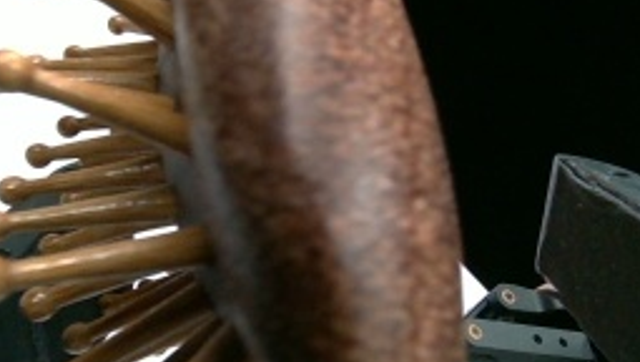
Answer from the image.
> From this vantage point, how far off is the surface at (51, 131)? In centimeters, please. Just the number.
30.9
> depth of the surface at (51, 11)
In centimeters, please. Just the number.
37.4
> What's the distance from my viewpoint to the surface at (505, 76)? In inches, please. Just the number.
42.5
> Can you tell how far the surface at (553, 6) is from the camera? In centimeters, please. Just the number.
100.9
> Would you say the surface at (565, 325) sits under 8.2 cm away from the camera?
No.
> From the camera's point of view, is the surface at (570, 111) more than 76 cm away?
Yes.
